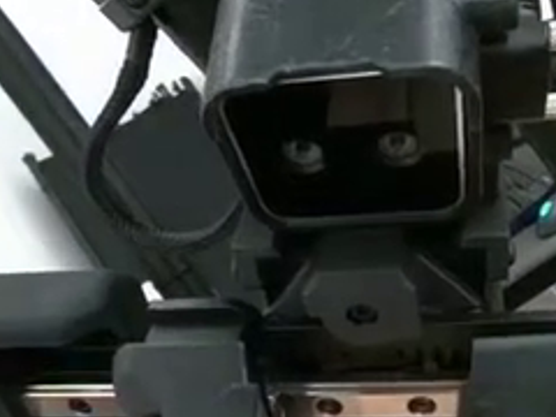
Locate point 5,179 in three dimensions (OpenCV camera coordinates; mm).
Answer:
(-1142, -115, 3216)

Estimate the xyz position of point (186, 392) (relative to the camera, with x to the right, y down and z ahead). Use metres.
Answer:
(-0.017, 0.035, 0.139)

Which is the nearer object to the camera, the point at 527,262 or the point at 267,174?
the point at 267,174

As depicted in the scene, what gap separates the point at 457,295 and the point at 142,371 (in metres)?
0.061

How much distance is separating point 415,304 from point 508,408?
0.043 meters

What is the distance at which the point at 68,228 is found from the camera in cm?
330.8

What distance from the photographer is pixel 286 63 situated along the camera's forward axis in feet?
0.407

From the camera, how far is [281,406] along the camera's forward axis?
0.148 metres

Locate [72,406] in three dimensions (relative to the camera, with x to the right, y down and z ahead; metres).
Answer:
(-0.044, 0.043, 0.160)

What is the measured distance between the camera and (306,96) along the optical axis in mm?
126

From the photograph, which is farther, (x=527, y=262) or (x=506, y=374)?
(x=527, y=262)

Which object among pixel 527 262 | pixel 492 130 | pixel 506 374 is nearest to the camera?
pixel 506 374

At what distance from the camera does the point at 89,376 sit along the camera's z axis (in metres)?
0.157

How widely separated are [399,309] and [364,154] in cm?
2.9

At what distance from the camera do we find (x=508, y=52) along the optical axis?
0.460ft

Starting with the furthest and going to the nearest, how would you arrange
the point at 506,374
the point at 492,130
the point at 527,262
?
the point at 527,262, the point at 492,130, the point at 506,374

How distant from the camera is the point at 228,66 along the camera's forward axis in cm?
12.7

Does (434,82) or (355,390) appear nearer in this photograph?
(434,82)

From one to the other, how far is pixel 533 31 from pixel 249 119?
0.184ft

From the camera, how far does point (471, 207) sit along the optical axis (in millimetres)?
134

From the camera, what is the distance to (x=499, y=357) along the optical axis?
12.2 centimetres

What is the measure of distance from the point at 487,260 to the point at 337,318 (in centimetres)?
3.0
